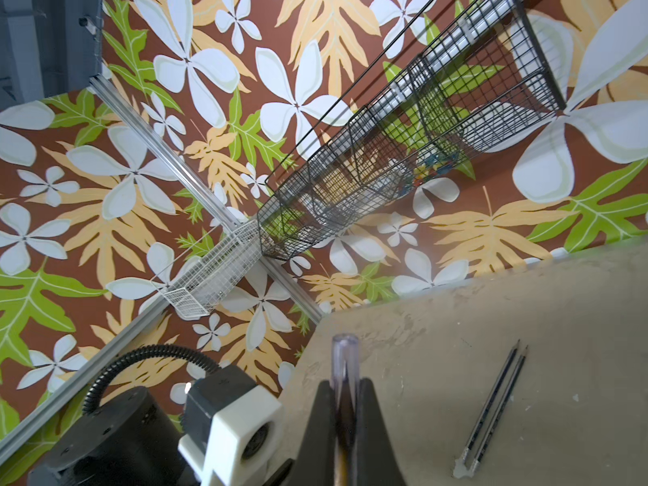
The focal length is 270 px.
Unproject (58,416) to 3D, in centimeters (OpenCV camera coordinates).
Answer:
(-53.1, 32.5, 58.5)

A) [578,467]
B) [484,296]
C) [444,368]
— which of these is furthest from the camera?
[484,296]

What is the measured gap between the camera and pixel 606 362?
1.024 ft

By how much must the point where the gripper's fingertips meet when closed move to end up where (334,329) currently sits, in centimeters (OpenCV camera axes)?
(2.9, 20.1, 75.3)

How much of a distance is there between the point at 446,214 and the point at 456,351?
25.0 cm

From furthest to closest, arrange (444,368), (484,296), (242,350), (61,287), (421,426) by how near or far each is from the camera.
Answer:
(242,350), (61,287), (484,296), (444,368), (421,426)

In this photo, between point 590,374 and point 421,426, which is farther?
point 421,426

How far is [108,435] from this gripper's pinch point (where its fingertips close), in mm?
175

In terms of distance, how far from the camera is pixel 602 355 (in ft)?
1.045

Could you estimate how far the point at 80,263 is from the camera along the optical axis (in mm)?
676

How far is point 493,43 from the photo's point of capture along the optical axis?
1.177 ft

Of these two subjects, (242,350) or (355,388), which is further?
(242,350)

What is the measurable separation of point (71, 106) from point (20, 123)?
113mm

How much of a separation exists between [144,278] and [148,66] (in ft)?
1.600

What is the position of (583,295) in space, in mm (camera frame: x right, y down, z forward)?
(391, 73, 385)

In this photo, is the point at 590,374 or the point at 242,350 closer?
the point at 590,374

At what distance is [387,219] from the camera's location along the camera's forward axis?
2.061 ft

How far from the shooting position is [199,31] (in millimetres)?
557

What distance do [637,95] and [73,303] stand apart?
1060 millimetres

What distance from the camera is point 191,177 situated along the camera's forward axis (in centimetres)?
87.0

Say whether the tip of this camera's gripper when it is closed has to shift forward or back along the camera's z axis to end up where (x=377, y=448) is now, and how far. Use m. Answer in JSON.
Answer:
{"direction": "back", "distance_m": 0.030}

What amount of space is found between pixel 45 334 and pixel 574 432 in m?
0.921

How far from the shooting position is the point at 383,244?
0.679 meters

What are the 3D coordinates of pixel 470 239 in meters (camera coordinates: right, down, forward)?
(0.311, -0.006, 0.557)

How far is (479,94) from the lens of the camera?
399 mm

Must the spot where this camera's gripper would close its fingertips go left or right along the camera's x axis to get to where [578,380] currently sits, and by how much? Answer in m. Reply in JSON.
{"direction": "right", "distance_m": 0.311}

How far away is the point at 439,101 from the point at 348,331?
0.584 m
